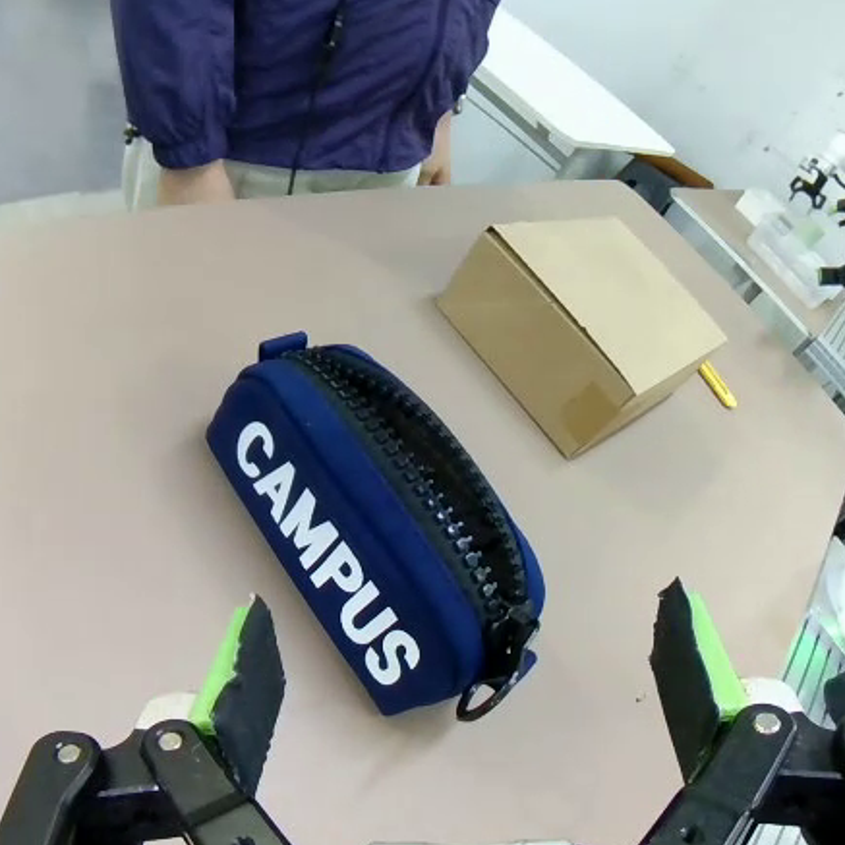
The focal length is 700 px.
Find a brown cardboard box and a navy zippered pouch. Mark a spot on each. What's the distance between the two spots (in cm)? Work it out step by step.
Brown cardboard box: pixel (567, 308), depth ≈ 53.1 cm
Navy zippered pouch: pixel (383, 521), depth ≈ 32.2 cm
Offset in the image plane ≈ 18.2 cm
Depth offset = 53.1 - 32.2 = 20.9 cm
Distance = √(offset in the image plane² + depth offset²) = √(18.2² + 20.9²) = 27.7 cm
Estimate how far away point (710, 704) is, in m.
0.101
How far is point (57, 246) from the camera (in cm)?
43.9
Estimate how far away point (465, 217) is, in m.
0.751
